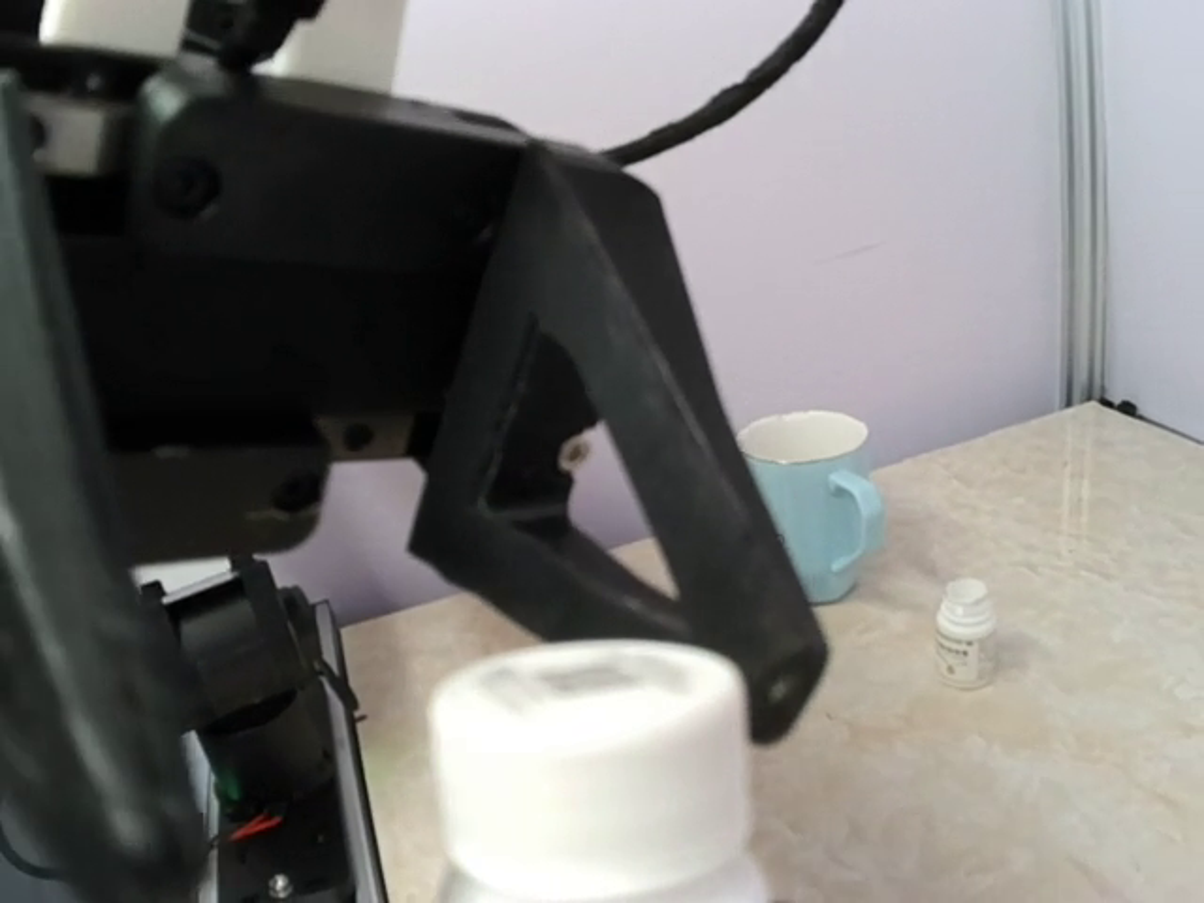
Operator: Where should a robot be, right or left of the small white bottle at (967,610), to push it away from the side edge of the picture it's nearest?
(A) right (B) left
Robot: A
Operator: Of two statements, 'the small white bottle at (967,610) is left of the centre' and 'the small white bottle at (967,610) is right of the centre', which is true, the first or the second?
(A) the first (B) the second
Robot: B
